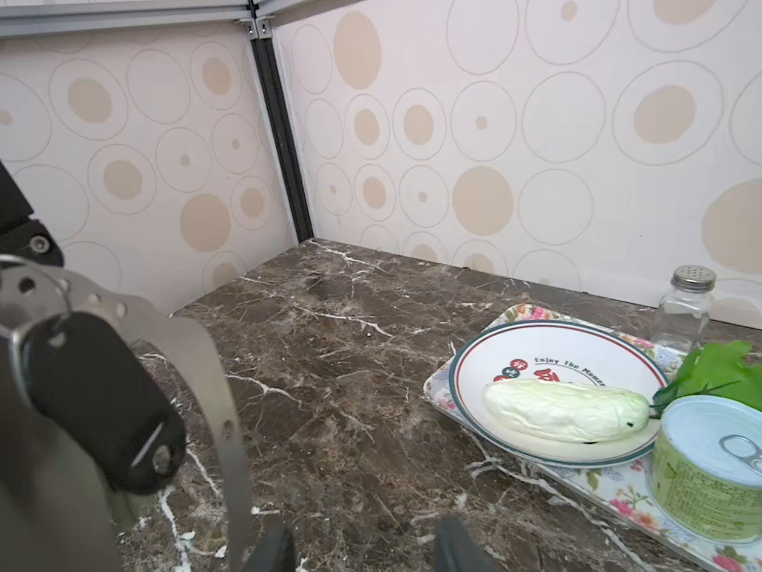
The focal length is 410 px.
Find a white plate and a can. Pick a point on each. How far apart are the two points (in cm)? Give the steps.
White plate: at (540, 350), depth ≈ 46.3 cm
Can: at (726, 461), depth ≈ 26.6 cm
Difference across the image ≈ 6.2 cm
Depth difference = 46.3 - 26.6 = 19.7 cm
Total distance = √(difference across the image² + depth difference²) = √(6.2² + 19.7²) = 20.7 cm
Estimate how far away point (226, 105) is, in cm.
77.5
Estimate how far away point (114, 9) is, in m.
0.588
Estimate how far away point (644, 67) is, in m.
0.455
